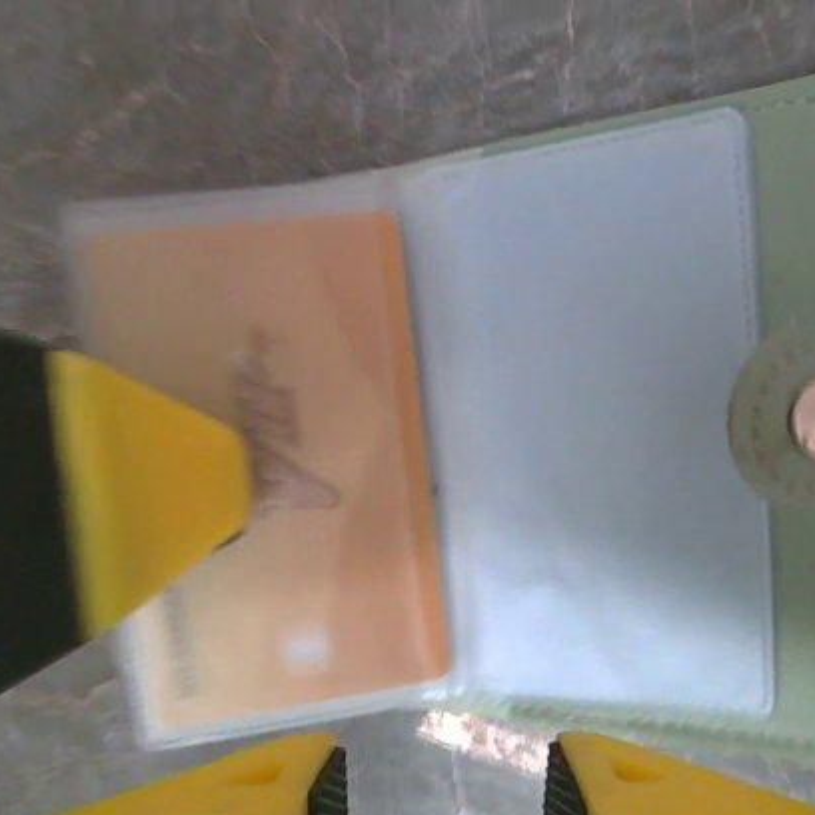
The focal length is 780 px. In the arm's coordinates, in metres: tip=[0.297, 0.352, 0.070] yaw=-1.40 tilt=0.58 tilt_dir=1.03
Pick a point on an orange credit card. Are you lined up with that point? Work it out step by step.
Orange credit card: pixel (296, 402)
Where the gripper would land: (568, 654)
Error right in the picture: about -0.044 m
Error up in the picture: about 0.043 m
Picture right, in the arm's axes = (cos(yaw), sin(yaw)) = (cos(-1.40), sin(-1.40)) = (0.170, -0.985)
Picture up, in the arm's axes = (-sin(yaw), cos(yaw)) = (0.985, 0.170)
Move = error right * picture right + error up * picture up = -0.044 * (0.170, -0.985) + 0.043 * (0.985, 0.170) = (0.035, 0.051) m
Goal = tip + move = (0.297, 0.352) + (0.035, 0.051) = (0.332, 0.403) m
Length of the move = sqrt(0.035^2 + 0.051^2) = 0.062 m
Lined up (within 0.02 m)? 0.062 >= 0.02, so no
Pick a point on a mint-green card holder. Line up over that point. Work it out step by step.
Mint-green card holder: pixel (804, 258)
Where the gripper would land: (568, 654)
Error right in the picture: about 0.035 m
Error up in the picture: about 0.066 m
Picture right, in the arm's axes = (cos(yaw), sin(yaw)) = (cos(-1.40), sin(-1.40)) = (0.170, -0.985)
Picture up, in the arm's axes = (-sin(yaw), cos(yaw)) = (0.985, 0.170)
Move = error right * picture right + error up * picture up = 0.035 * (0.170, -0.985) + 0.066 * (0.985, 0.170) = (0.071, -0.023) m
Goal = tip + move = (0.297, 0.352) + (0.071, -0.023) = (0.368, 0.329) m
Length of the move = sqrt(0.071^2 + (-0.023)^2) = 0.075 m
Lined up to begin with (within 0.02 m)? 0.075 >= 0.02, so no
